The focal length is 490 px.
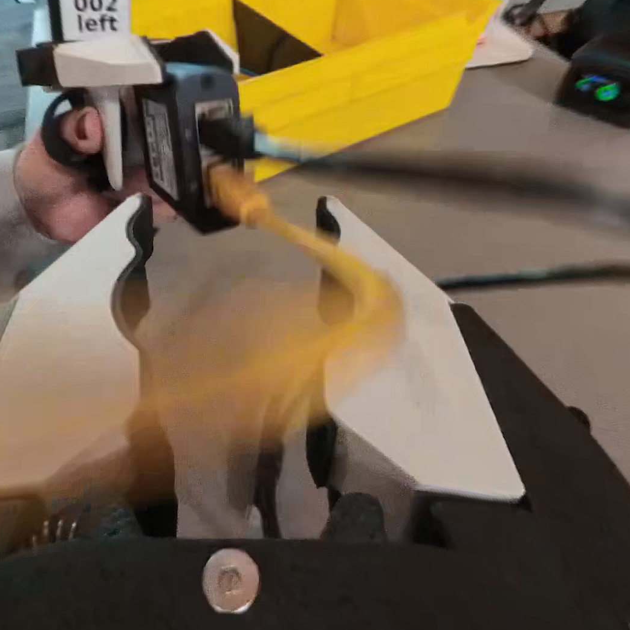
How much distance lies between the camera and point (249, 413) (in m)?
0.288

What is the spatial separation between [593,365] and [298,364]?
17.3 cm

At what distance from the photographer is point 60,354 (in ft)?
0.255

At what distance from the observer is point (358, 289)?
10.0cm

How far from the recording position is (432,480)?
0.070 meters

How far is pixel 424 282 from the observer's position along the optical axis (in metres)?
0.104

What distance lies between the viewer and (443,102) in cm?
46.3

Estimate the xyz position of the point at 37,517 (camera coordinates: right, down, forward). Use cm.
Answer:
(-3.6, 2.5, 6.1)

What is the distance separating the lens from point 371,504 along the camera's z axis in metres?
0.066

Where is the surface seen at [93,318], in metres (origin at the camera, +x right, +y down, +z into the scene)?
(-0.041, 0.000, 0.085)

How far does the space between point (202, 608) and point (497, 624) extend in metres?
0.028

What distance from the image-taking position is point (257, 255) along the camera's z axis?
354 millimetres

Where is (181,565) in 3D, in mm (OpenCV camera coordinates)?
(-15, 26, 54)

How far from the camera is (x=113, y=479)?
0.234 feet
